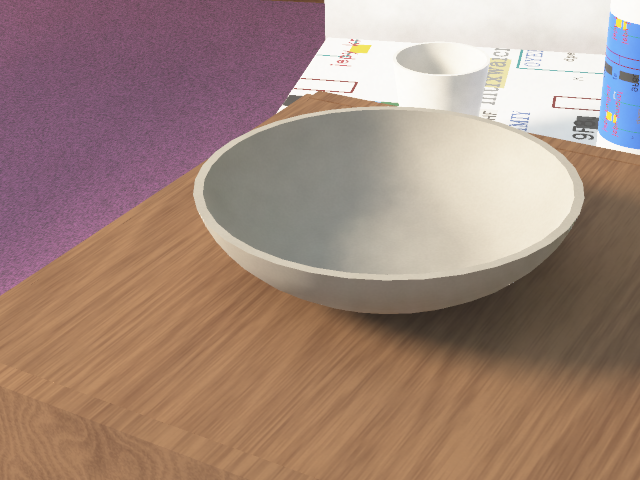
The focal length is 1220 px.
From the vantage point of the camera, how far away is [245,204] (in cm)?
40.3

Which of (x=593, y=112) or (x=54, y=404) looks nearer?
(x=54, y=404)

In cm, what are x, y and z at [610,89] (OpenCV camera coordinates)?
(24.8, -12.9, 104.2)

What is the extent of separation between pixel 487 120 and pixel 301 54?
3289 millimetres

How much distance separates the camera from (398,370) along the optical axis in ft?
1.124

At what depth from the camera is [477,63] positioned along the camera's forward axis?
1116mm

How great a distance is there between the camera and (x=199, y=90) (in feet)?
11.251

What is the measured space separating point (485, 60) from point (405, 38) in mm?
356

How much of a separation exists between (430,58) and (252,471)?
0.870 meters

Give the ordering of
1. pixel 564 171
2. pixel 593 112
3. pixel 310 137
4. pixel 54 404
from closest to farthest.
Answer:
1. pixel 54 404
2. pixel 564 171
3. pixel 310 137
4. pixel 593 112

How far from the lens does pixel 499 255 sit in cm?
38.7

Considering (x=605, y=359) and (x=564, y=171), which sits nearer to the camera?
(x=605, y=359)

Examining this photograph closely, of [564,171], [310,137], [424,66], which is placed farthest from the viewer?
[424,66]

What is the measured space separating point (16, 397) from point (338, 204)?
5.33 inches

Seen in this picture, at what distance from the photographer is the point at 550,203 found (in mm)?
389

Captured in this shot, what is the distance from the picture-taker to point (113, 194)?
9.405 feet

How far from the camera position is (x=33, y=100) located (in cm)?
338.5

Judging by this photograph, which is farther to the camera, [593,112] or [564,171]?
[593,112]

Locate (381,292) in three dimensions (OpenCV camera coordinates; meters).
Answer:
(0.017, 0.014, 0.333)

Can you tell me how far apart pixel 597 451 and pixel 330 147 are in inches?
6.39

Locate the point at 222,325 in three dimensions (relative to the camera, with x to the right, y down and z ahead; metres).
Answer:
(-0.029, 0.026, 0.365)

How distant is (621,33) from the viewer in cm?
101.2

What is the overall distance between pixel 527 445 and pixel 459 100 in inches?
30.92
